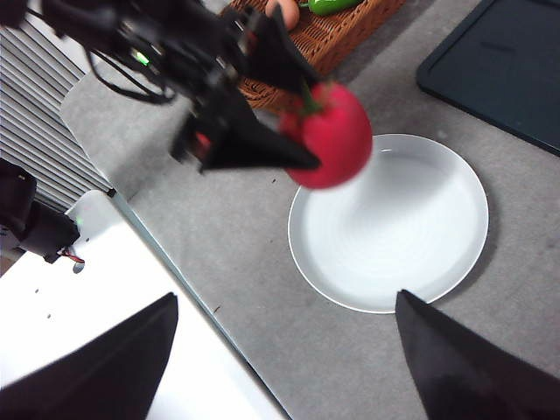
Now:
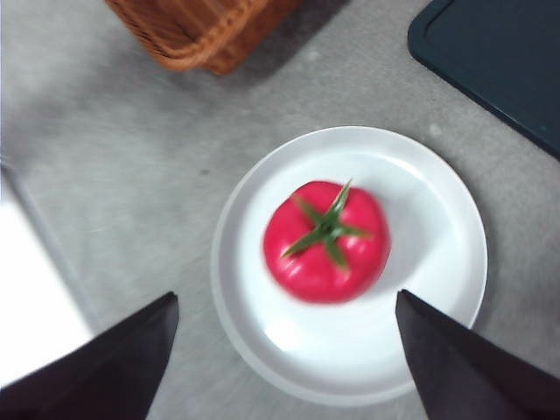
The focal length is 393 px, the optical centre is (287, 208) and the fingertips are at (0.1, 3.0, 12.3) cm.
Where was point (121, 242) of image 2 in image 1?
[214, 235]
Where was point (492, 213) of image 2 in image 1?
[489, 182]
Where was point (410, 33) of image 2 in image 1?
[417, 75]
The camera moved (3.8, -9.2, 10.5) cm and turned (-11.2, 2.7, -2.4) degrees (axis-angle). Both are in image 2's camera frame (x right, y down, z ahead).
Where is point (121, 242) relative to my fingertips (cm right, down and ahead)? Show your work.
In image 1: (214, 235)
Lens distortion: small
Corrected for the turn = (214, 235) rotated by (11.2, -2.7, 2.4) degrees = (195, 154)
Disparity in y = 154 - 242 = -88 px
Pixels from centre = 154 - 208 = -54 px
Depth = (focal length × move down - pixels from centre × move ahead) / disparity = (393 × (-9.2) - (-54) × 10.5) / (-88) = (-3615.6 - (-567)) / (-88) = -3048.6 / (-88) = 34.6 cm
Right of the camera ≈ -14.5 cm
Down from the camera ≈ 3.0 cm
From the fingertips = (right, down, depth) - fingertips = (-14.5, 3.0, 34.6) - (0.1, 3.0, 12.3) = (-14.6, 0.0, 22.3) cm
If I closed now, would that point be between the fingertips? no
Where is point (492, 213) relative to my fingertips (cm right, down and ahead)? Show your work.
In image 1: (489, 182)
Lens distortion: small
Corrected for the turn = (489, 182) rotated by (11.2, -2.7, 2.4) degrees = (474, 113)
Disparity in y = 113 - 213 = -100 px
Pixels from centre = 113 - 208 = -95 px
Depth = (focal length × move down - pixels from centre × move ahead) / disparity = (393 × (-9.2) - (-95) × 10.5) / (-100) = (-3615.6 - (-997.5)) / (-100) = -2618.1 / (-100) = 26.2 cm
Right of the camera ≈ 13.5 cm
Down from the camera ≈ 0.3 cm
From the fingertips = (right, down, depth) - fingertips = (13.5, 0.3, 26.2) - (0.1, 3.0, 12.3) = (13.4, -2.7, 13.9) cm
If I closed now, would that point be between the fingertips? no
